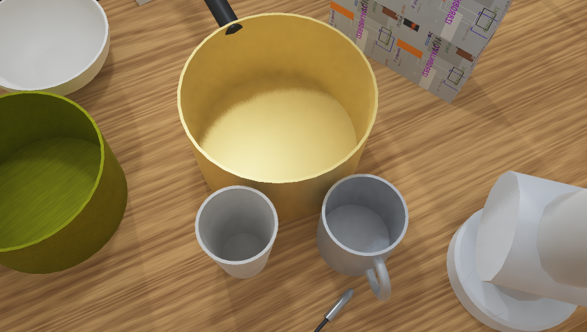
The distance between the lens and the bowl at (x=51, y=44) is 26 inches.
From where the picture was taken, the surface at (x=381, y=45) is about 25 inches away.
In this photo, of the pot at (x=277, y=106) and the plug at (x=336, y=308), the more distant one is the pot.
From the viewpoint of this photo, the mug at (x=362, y=228) is 22 inches away.
The camera depth at the surface at (x=200, y=39) is 27 inches.
